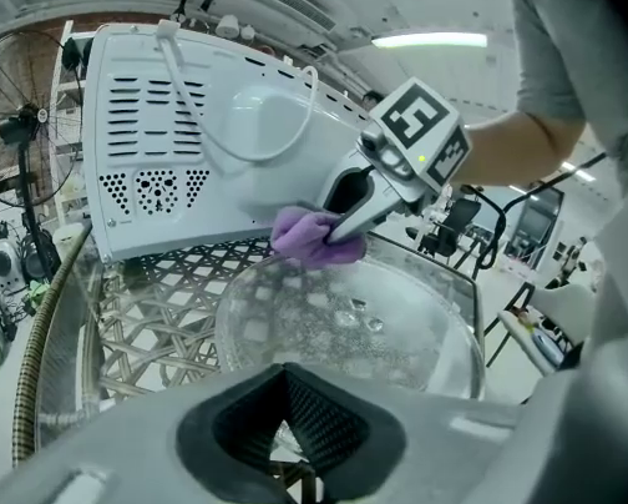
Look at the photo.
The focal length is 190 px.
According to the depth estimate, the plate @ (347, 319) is 189mm from the camera.
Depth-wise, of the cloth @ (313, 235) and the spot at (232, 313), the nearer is the spot at (232, 313).
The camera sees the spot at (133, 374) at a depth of 76mm.
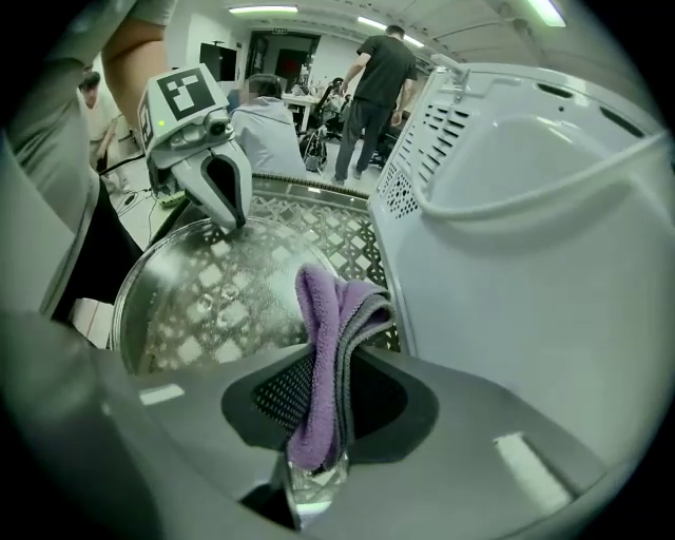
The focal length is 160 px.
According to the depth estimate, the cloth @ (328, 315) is 100mm from the camera.
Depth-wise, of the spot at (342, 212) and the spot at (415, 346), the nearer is the spot at (415, 346).
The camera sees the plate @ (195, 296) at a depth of 139mm.
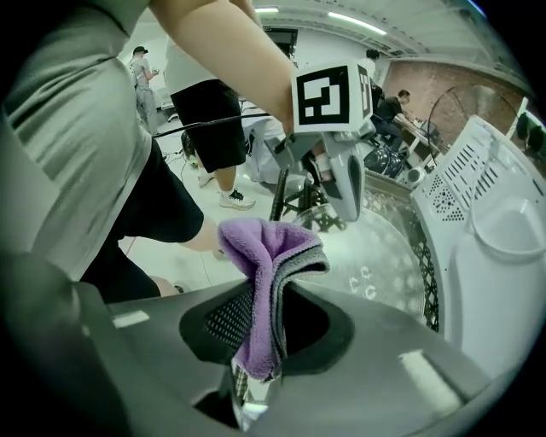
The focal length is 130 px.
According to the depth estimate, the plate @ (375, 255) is 171mm from the camera.
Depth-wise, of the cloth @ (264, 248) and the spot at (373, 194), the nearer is the cloth @ (264, 248).
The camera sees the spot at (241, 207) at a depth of 986mm.
